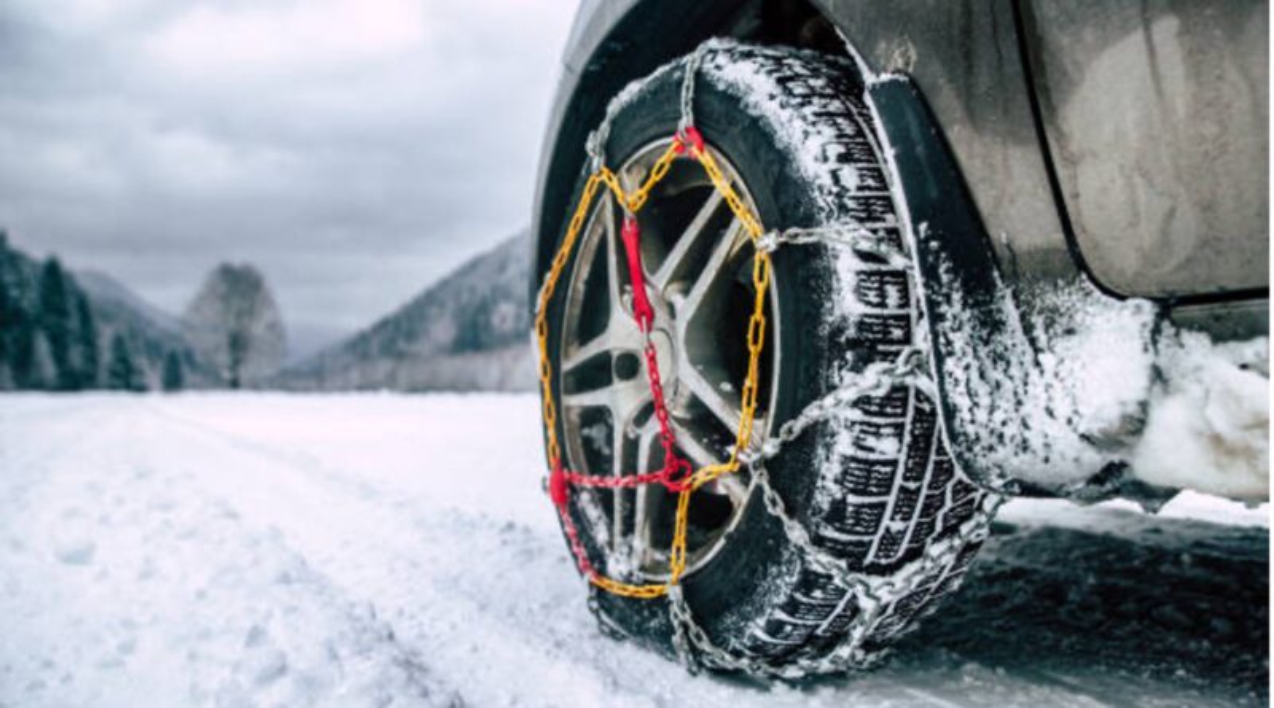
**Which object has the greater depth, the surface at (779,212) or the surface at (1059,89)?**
the surface at (779,212)

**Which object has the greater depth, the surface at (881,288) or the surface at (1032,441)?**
the surface at (881,288)

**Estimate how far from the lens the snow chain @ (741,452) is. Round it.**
97cm

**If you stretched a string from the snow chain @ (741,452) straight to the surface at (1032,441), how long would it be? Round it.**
31cm

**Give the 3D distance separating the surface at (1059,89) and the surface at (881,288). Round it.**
23cm

